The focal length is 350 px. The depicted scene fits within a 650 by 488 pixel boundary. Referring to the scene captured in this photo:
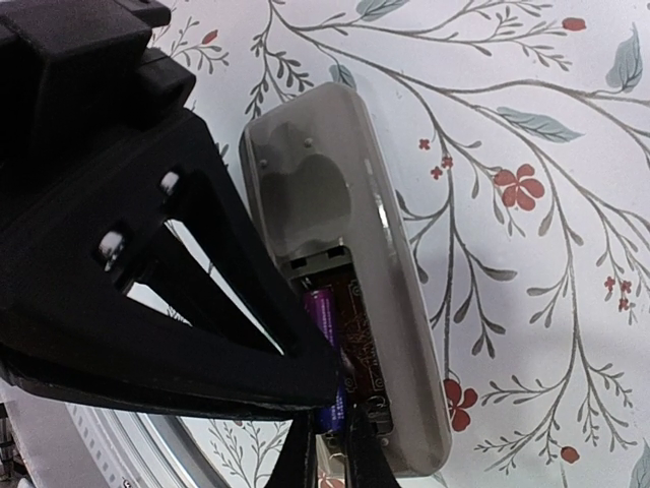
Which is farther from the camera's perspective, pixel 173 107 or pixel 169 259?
pixel 169 259

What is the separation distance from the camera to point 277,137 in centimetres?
10.6

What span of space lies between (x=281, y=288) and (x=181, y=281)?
31mm

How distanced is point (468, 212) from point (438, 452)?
0.240ft

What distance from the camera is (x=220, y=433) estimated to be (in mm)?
144

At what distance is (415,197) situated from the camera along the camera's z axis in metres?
0.110

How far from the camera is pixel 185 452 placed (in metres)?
0.165

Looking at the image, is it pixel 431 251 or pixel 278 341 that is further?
pixel 431 251

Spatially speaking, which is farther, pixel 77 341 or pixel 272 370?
pixel 272 370

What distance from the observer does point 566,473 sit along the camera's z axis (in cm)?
8.1

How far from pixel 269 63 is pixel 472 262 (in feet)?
0.381

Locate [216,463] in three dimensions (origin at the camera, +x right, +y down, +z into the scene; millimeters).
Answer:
(-56, 113, 146)

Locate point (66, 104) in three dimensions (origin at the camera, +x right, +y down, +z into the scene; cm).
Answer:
(-4.1, -2.2, 4.1)

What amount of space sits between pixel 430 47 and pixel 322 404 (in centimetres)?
11.9

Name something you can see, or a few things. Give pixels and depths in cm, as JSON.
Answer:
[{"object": "floral-print tablecloth", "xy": [528, 92], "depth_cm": 9.3}]

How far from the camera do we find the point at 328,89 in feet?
0.328

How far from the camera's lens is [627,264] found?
79 mm

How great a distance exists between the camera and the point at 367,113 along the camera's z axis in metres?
0.109
